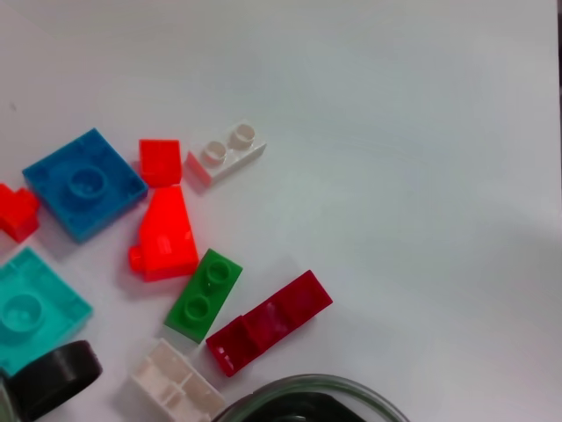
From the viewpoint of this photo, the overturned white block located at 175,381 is 0.181 m away.
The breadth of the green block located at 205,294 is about 0.015 m.
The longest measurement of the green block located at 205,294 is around 0.031 m.
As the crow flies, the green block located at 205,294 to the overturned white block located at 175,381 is 0.031 m.
